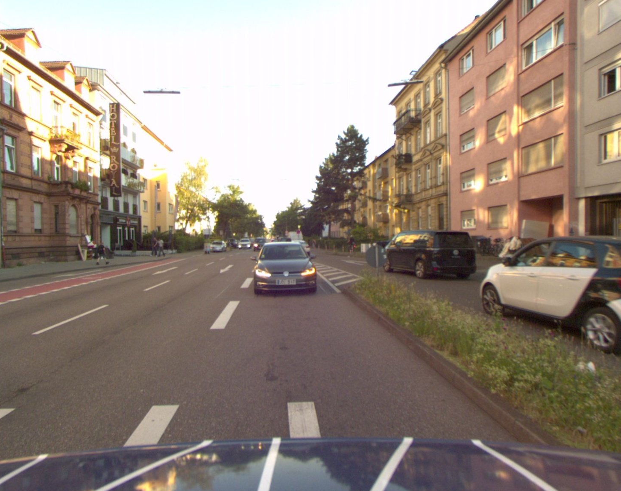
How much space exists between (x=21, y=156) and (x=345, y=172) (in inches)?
1325

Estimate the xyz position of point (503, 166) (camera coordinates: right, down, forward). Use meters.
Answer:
(11.81, -4.96, 25.45)

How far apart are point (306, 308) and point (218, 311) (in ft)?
6.91

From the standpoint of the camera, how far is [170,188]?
51.3 meters

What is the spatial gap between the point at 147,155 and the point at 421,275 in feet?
139

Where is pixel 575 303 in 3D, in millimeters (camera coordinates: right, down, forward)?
(3634, 809, 5784)

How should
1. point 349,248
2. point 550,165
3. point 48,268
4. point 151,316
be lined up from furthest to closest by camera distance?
1. point 349,248
2. point 48,268
3. point 550,165
4. point 151,316

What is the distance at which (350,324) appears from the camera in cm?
748

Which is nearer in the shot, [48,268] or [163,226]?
[48,268]

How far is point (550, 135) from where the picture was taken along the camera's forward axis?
67.6ft

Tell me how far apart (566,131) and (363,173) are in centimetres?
3237

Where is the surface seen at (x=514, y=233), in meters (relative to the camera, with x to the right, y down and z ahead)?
(11.87, -0.71, 24.17)

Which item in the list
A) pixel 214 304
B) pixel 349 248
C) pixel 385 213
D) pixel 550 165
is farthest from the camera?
pixel 385 213

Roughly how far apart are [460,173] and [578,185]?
38.6 ft

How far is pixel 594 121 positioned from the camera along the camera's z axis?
18.2 metres

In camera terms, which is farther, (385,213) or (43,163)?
(385,213)

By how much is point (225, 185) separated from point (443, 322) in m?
53.3

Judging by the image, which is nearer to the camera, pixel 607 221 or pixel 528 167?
pixel 607 221

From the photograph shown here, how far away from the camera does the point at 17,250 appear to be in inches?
869

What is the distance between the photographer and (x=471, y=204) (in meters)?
29.1

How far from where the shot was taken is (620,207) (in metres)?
18.7

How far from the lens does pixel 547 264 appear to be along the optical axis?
6.66 metres

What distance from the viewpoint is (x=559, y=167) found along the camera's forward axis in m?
20.0
